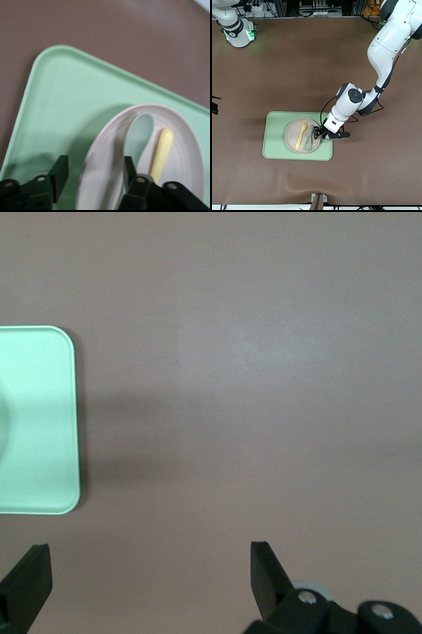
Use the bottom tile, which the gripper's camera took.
From the jaws, how far left or right is the tray located at 30,423, in cm? Reply in plain English. -> Around 19 cm left.
Report the distance the tray located at 30,423 lies ahead of the fingertips along the gripper's heading. Use cm. Reply in plain English. -> 32 cm from the fingertips.
